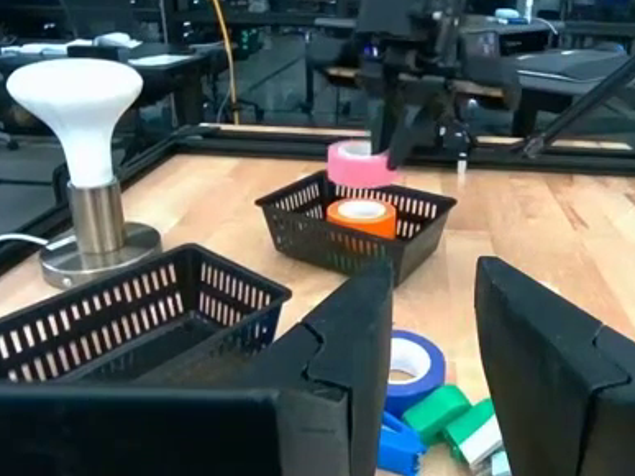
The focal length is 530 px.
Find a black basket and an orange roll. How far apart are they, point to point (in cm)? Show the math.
Black basket: at (338, 248), depth ~ 47.1 cm
Orange roll: at (361, 214), depth ~ 49.4 cm
Gap in the image plane ~ 3.5 cm
Depth gap = 49.4 - 47.1 = 2.3 cm
Straight-line distance = sqrt(gap in the image plane**2 + depth gap**2) = sqrt(3.5**2 + 2.3**2) = 4.2 cm
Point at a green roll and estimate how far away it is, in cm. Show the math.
Position in the image: (437, 411)
Opposite edges: (415, 430), (459, 390)
Span in the image = sqrt((459 - 415)**2 + (430 - 390)**2) = 59 px
Physical span ~ 3.5 cm
Distance from the camera = focal length * physical span / span in the image = 530 * 3.5 / 59 = 31.4 cm
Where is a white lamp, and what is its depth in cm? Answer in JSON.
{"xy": [76, 92], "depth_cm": 39.6}
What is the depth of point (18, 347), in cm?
31.4
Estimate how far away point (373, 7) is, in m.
0.416
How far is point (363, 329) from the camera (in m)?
0.072
